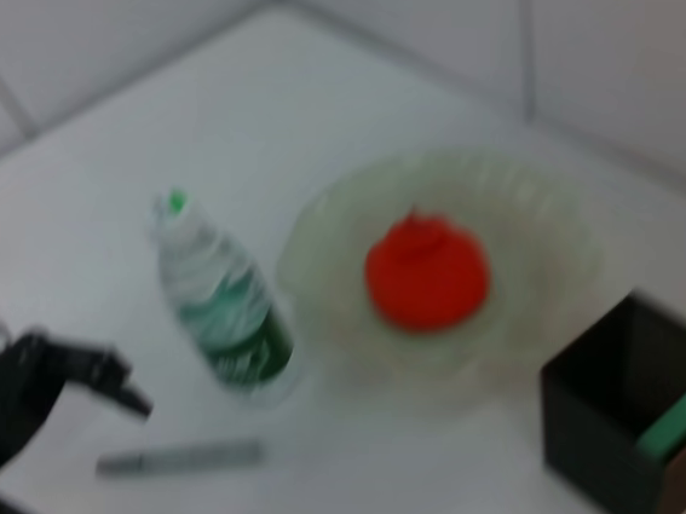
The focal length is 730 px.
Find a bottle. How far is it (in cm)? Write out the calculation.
Position in the image: (218, 296)
Endpoints: (181, 324), (259, 273)
Size in the image = sqrt((259 - 181)**2 + (324 - 273)**2) = 93 px
True size ~ 5.5 cm
Distance = focal length * true size / size in the image = 730 * 5.5 / 93 = 43.2 cm
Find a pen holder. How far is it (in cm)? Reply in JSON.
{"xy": [638, 361], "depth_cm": 39.7}
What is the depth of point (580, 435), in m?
0.37
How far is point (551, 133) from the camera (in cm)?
62.8
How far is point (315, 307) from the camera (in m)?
0.52
